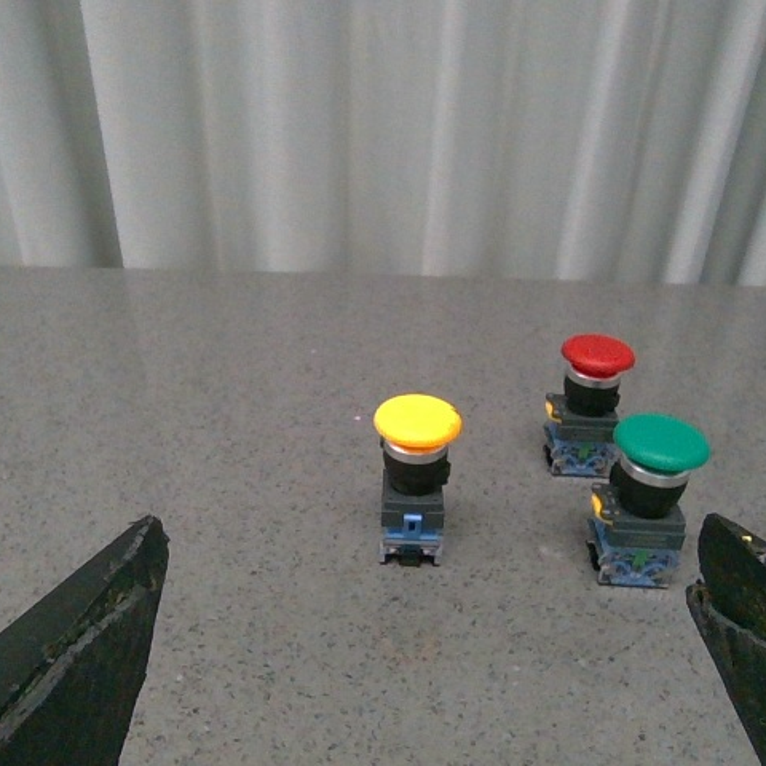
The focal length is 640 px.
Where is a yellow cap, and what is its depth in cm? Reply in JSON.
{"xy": [414, 422], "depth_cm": 28.1}
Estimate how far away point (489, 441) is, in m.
0.401
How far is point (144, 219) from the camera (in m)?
0.651
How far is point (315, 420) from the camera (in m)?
0.417
